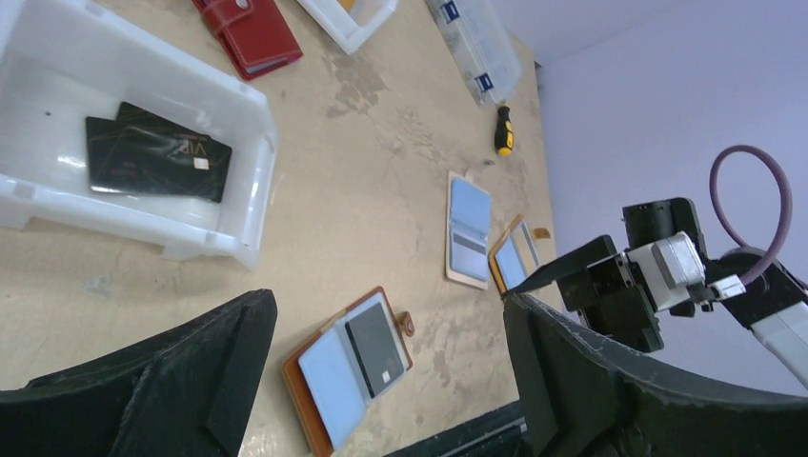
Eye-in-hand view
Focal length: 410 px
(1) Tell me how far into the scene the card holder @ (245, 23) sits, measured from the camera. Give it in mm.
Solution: 364
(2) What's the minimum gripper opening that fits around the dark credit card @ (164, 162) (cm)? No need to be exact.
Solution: 5
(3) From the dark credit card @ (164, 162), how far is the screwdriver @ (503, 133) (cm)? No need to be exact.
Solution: 54
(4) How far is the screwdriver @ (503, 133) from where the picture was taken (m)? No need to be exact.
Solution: 0.71
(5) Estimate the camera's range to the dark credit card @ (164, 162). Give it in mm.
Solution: 311
